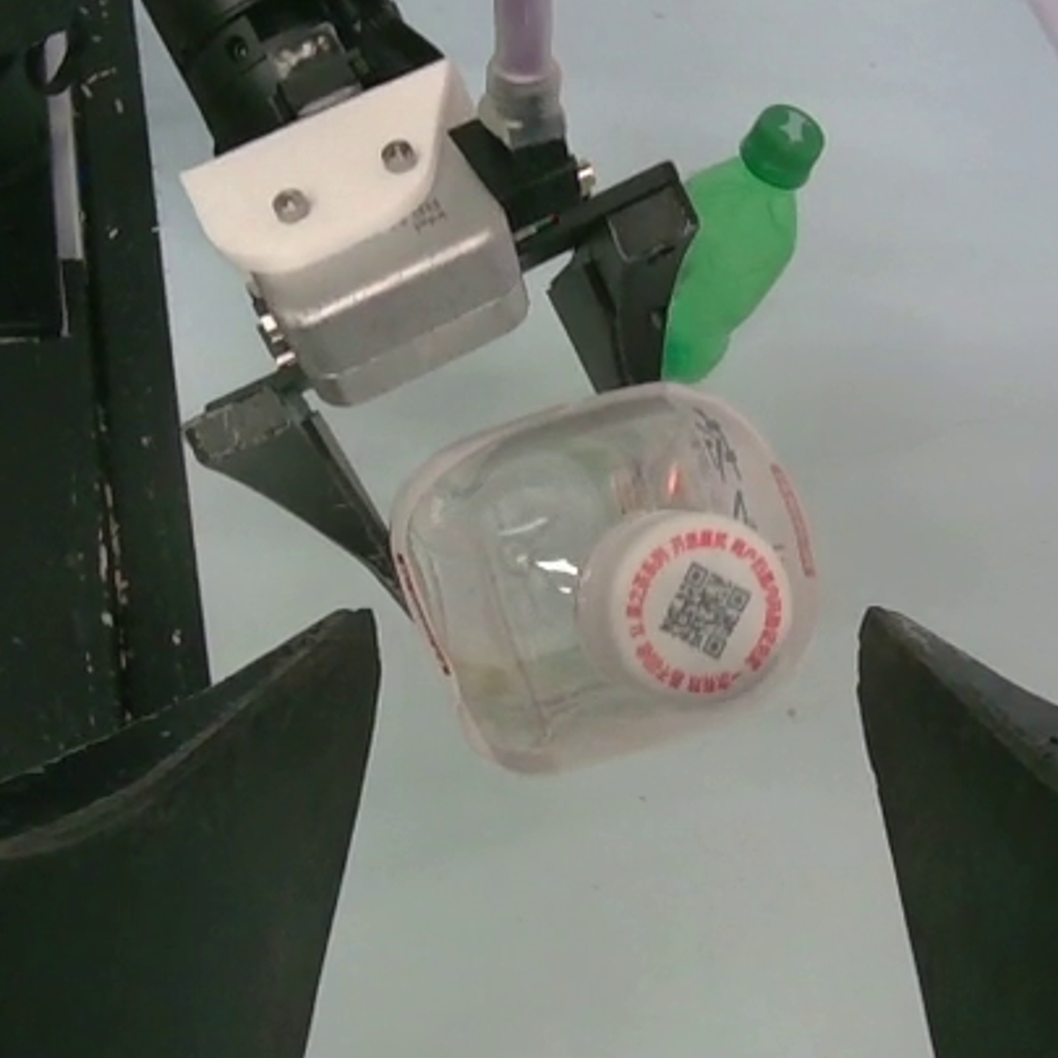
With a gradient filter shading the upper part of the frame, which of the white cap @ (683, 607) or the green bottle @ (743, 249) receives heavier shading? the green bottle
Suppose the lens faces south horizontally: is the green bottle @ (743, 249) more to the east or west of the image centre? west
